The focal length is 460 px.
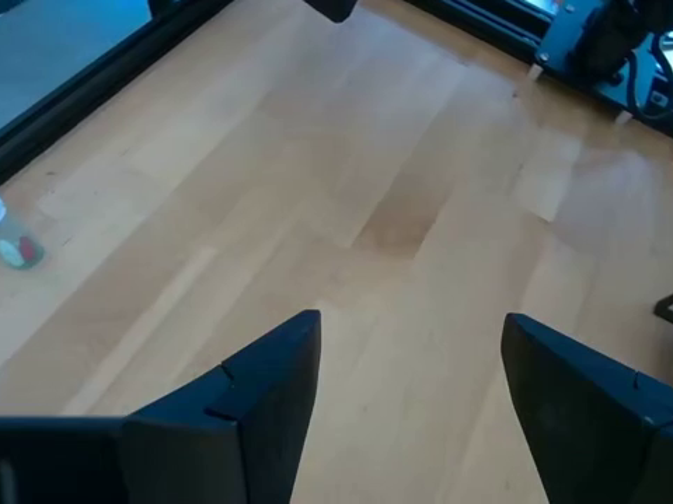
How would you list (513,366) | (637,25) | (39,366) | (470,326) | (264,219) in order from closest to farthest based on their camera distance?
(513,366)
(39,366)
(470,326)
(264,219)
(637,25)

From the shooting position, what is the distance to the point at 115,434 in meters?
0.036

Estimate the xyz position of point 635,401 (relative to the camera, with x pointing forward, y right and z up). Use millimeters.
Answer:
(60, 42, -21)

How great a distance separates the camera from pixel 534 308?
354 mm

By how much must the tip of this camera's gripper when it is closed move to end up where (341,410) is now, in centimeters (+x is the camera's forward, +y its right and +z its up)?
(19.6, -1.5, -8.7)

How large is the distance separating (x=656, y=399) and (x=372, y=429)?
10.24 inches

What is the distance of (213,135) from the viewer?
0.397 m

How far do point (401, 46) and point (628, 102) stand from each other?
0.807 ft

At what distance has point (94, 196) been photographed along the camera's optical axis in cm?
35.8

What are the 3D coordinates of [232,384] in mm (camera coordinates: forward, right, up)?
(69, -16, -20)

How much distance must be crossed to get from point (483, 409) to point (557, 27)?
16.77 inches

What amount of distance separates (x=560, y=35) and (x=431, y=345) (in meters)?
0.384

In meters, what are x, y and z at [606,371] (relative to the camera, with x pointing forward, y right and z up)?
(0.070, 0.044, -0.020)

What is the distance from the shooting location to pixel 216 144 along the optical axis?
0.393 m

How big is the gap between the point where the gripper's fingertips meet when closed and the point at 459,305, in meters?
0.253

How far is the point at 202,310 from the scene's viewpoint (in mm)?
326

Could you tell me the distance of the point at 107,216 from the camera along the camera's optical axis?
1.153 ft

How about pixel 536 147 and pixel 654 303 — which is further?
pixel 536 147

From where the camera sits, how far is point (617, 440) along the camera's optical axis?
0.199 ft

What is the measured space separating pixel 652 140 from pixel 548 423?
20.11 inches

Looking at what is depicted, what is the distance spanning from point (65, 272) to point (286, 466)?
0.306 metres

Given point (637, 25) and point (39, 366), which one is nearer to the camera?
point (39, 366)

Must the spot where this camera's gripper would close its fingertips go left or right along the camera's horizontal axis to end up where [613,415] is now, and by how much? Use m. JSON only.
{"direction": "right", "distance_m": 0.021}

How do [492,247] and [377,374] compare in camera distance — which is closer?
[377,374]

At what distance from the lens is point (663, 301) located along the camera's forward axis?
0.358m

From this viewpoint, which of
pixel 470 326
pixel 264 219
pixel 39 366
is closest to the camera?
pixel 39 366

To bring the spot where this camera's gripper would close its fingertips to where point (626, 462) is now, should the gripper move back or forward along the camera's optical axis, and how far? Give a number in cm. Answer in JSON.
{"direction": "back", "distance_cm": 4.9}
